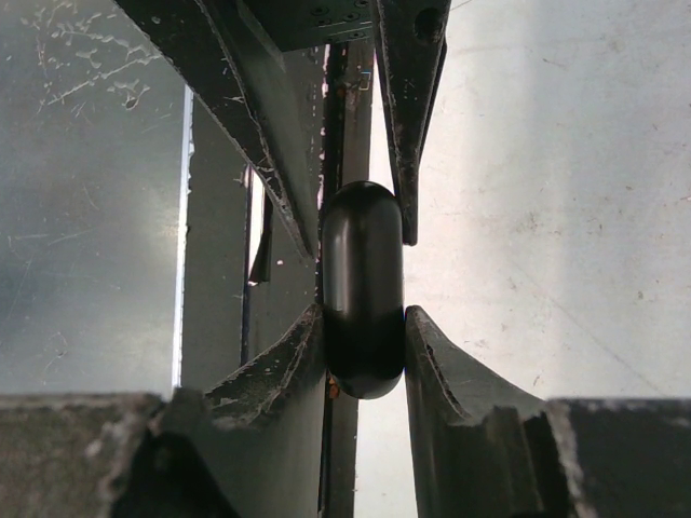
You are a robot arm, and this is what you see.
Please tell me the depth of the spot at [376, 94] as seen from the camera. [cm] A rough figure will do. Around 32 cm.
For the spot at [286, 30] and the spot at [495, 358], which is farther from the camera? The spot at [495, 358].
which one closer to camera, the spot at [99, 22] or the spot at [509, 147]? The spot at [509, 147].
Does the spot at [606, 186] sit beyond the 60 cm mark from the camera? No.
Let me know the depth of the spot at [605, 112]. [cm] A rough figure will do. Around 26 cm.
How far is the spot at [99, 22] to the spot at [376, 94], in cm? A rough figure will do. Around 28 cm.
